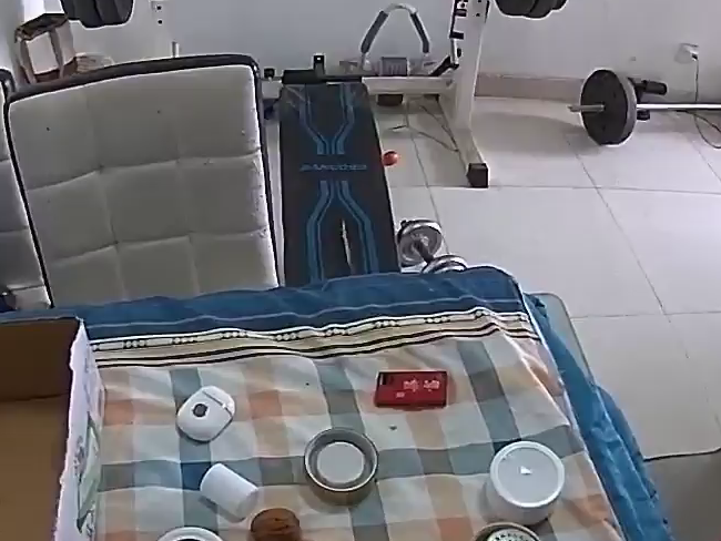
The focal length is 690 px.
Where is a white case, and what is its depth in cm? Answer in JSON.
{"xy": [205, 412], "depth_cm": 66.7}
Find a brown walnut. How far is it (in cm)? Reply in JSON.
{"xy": [277, 530], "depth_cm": 58.2}
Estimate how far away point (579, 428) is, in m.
0.692
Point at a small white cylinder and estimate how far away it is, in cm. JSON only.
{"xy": [226, 488], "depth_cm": 61.3}
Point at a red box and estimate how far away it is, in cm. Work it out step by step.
Location: (409, 389)
Endpoints: (375, 390), (447, 390)
Apparent size = 447 - 375 = 72 px
Physical size: about 7.4 cm
Distance = focal length * physical size / apparent size = 690 * 7.4 / 72 = 70.9 cm
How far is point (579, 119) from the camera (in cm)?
281.3
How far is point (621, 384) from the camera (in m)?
1.785
